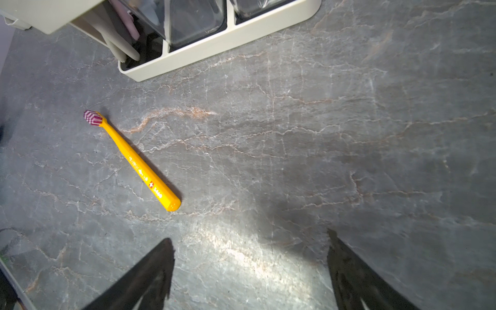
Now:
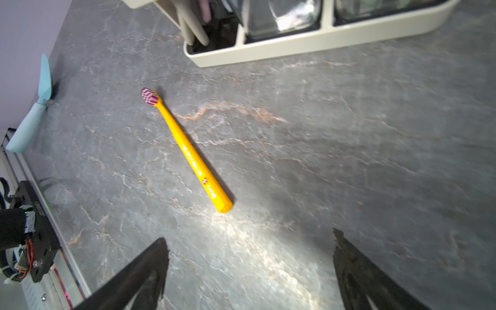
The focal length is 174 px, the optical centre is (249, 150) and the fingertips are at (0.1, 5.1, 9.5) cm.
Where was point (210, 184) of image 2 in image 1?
[156, 186]
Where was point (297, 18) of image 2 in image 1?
[207, 23]
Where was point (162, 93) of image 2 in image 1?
[107, 113]
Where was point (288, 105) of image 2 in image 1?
[216, 98]
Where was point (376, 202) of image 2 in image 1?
[294, 165]
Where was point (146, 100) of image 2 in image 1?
[89, 121]
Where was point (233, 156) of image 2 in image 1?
[177, 156]
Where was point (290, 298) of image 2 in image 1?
[239, 273]
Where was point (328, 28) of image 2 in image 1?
[233, 27]
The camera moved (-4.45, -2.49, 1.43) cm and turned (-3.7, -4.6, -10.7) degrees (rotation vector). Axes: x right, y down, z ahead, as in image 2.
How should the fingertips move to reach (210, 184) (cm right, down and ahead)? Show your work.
Same point in image 1: (156, 186)
Lens distortion: small
With the camera's turn undone = (156, 186) rotated by (3.7, 4.6, 10.7) degrees = (170, 158)
Parallax in x = 170 − 210 = -40 px
Pixels from centre = 170 − 249 = -79 px
Depth = (focal length × move right − pixels from centre × move ahead) ÷ parallax = (174 × (-4.45) − (-79) × 1.43) ÷ (-40) = (-774.3 − (-112.97)) ÷ (-40) = -661.33 ÷ (-40) = 16.5 cm
Right of the camera ≈ -3.7 cm
Down from the camera ≈ 3.0 cm
Offset = (right, down, depth) − fingertips = (-3.7, 3.0, 16.5) − (0.1, 5.1, 9.5) = (-3.8, -2.1, 7.0) cm
Is that point where the fingertips would close? no
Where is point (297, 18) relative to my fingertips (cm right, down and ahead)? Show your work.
Same point in image 1: (207, 23)
Lens distortion: small
With the camera's turn undone = (207, 23) rotated by (3.7, 4.6, 10.7) degrees = (246, 2)
Parallax in x = 246 − 297 = -51 px
Pixels from centre = 246 − 249 = -3 px
Depth = (focal length × move right − pixels from centre × move ahead) ÷ parallax = (174 × (-4.45) − (-3) × 1.43) ÷ (-51) = (-774.3 − (-4.29)) ÷ (-51) = -770.01 ÷ (-51) = 15.1 cm
Right of the camera ≈ 4.2 cm
Down from the camera ≈ -10.7 cm
Offset = (right, down, depth) − fingertips = (4.2, -10.7, 15.1) − (0.1, 5.1, 9.5) = (4.1, -15.8, 5.6) cm
Is that point where the fingertips would close? no
